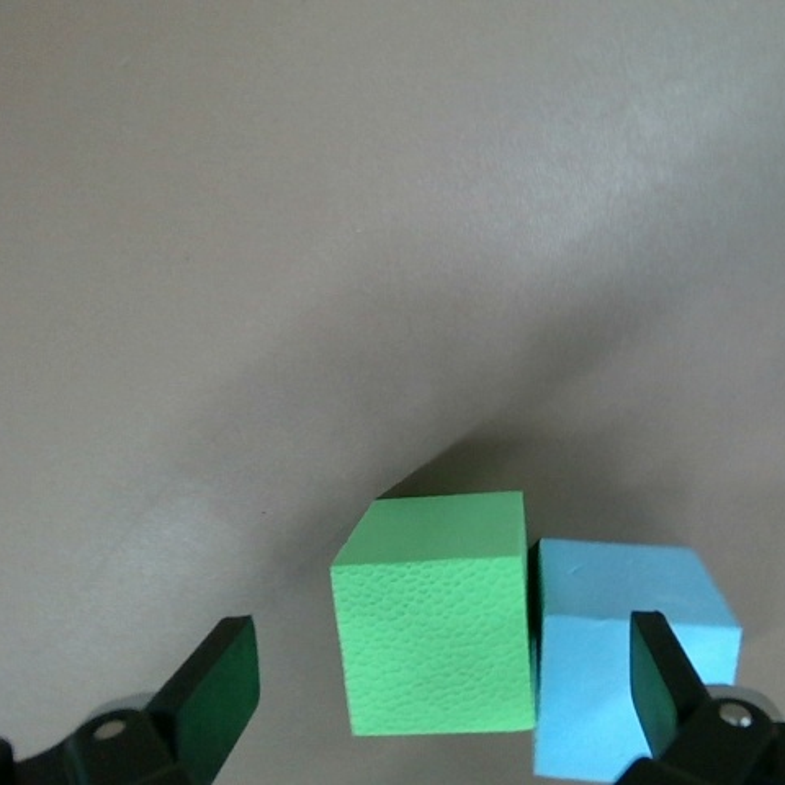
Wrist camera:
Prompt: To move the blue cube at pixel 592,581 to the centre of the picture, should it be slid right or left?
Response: left

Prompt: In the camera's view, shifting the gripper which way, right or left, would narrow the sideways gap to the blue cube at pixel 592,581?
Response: right

